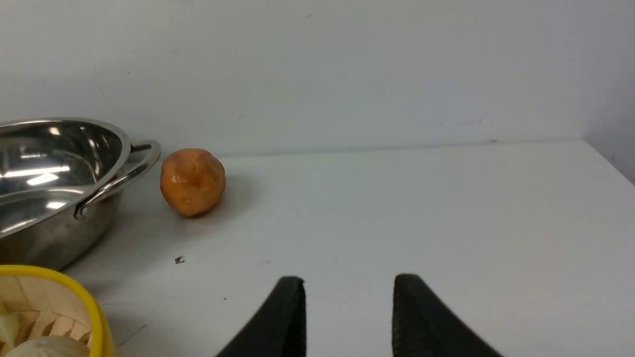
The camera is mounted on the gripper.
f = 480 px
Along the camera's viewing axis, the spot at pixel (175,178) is 457 millimeters out.
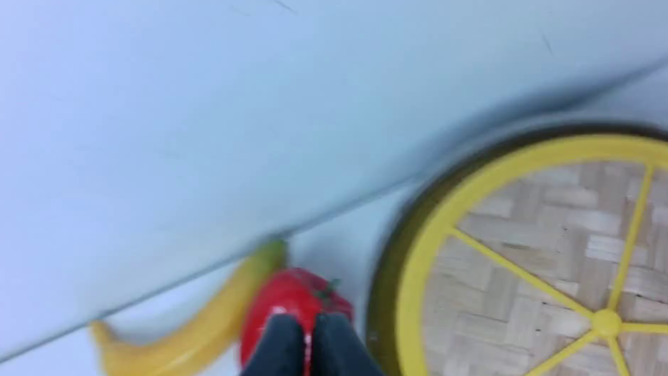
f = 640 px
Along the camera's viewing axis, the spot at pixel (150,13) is 246 millimeters out.
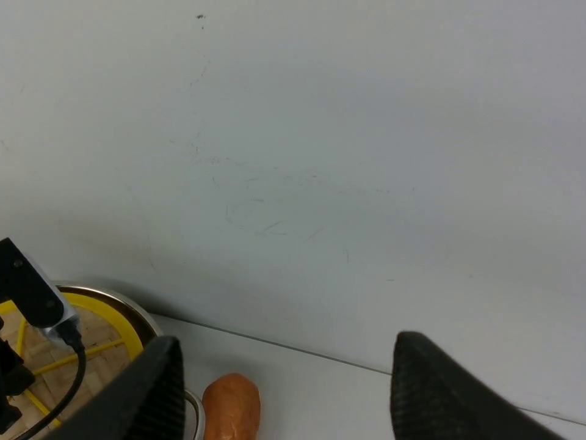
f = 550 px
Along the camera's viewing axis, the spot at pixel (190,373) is 621 millimeters out.
